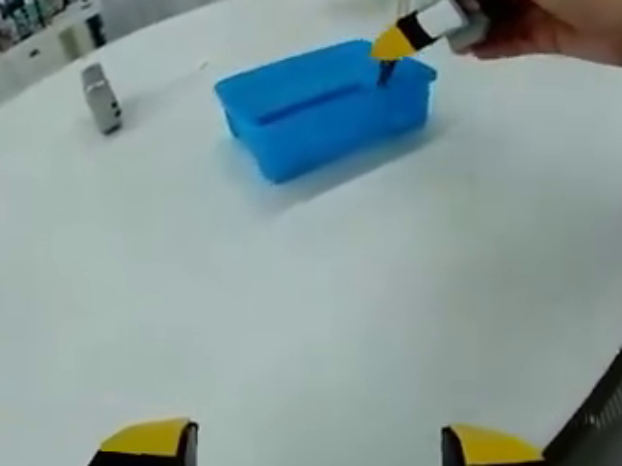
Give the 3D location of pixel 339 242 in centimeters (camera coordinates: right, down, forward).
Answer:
(1.9, 0.6, 25.2)

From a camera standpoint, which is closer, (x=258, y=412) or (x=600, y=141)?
(x=258, y=412)

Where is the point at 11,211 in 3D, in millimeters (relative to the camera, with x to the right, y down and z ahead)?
(-352, -26, 353)

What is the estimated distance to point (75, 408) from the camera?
18.8cm

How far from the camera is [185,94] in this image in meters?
0.465

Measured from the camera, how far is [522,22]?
21.3 centimetres

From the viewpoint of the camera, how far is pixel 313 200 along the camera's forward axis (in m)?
0.284

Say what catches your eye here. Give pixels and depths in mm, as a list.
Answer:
- counter [176, 295]: 240 mm

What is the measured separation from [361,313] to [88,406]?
0.175m

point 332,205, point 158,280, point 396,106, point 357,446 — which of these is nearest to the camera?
point 357,446

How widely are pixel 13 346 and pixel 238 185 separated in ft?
0.751

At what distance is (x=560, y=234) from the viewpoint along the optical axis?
0.228 meters

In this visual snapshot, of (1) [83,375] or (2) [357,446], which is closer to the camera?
(2) [357,446]

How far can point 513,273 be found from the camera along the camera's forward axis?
214 millimetres

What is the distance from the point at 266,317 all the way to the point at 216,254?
0.213 feet

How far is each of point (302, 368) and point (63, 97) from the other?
0.702 m

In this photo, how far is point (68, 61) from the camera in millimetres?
1998

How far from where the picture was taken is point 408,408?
0.171 m
